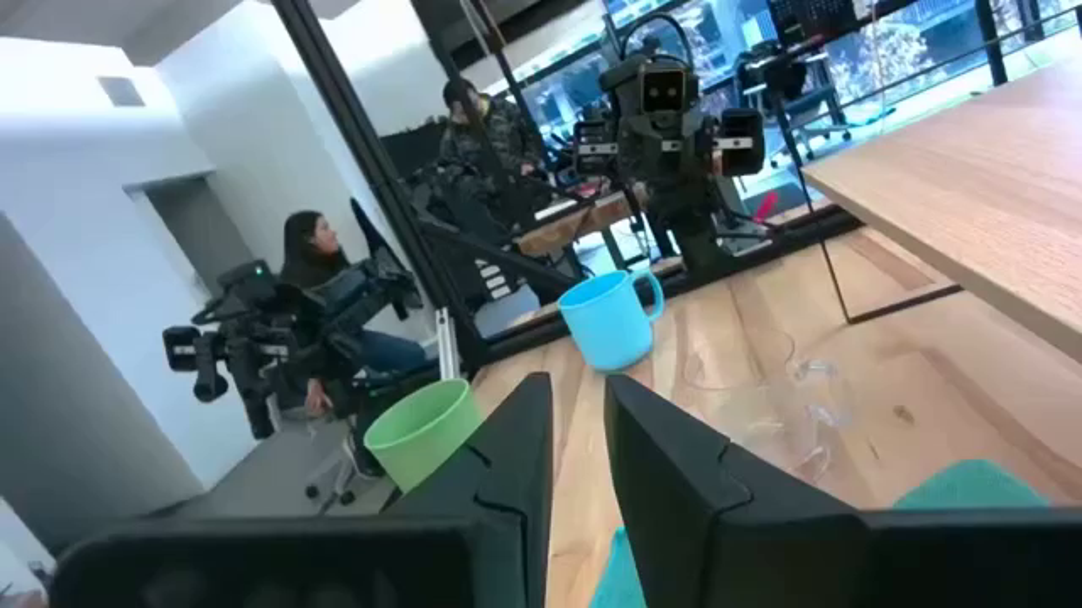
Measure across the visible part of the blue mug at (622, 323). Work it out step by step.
Physical span ≈ 11.0 cm
Edge pixels: (598, 275), (640, 358)
Span in pixels = √((640 - 598)² + (358 - 275)²) = 93 px
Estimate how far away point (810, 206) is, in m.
0.75
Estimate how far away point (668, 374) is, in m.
0.55
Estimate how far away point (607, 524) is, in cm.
38.9
